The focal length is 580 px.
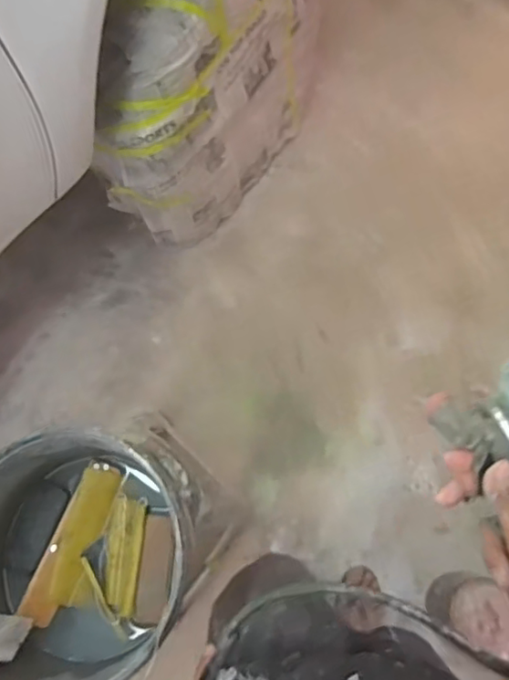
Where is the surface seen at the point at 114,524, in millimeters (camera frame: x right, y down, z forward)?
(-210, 270, 903)

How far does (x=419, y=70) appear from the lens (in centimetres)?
191.0

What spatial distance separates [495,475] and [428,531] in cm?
116.8

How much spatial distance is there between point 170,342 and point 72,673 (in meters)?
0.910

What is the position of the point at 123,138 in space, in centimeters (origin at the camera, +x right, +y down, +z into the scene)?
(-28.1, -43.2, 119.6)

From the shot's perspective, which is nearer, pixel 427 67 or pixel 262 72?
pixel 262 72

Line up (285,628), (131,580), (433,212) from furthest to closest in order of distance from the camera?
(433,212)
(131,580)
(285,628)

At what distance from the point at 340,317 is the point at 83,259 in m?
0.762

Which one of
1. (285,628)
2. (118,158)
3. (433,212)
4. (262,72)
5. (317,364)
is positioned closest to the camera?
(285,628)

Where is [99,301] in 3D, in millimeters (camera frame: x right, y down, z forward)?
(-456, -116, 1697)

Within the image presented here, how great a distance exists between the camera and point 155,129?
3.848 feet

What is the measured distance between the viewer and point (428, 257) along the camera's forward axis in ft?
5.752

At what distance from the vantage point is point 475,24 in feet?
6.347

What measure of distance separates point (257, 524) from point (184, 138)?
95.6 centimetres

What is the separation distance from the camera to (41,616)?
86.9cm

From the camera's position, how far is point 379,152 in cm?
186.9

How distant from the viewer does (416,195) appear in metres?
1.829

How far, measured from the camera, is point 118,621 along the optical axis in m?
0.873

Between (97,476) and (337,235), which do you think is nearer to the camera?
(97,476)

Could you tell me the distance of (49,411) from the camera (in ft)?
5.252

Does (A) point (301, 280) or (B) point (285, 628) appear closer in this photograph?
(B) point (285, 628)

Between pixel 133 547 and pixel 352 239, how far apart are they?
1.162 metres

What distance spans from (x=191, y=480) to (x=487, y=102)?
62.78 inches
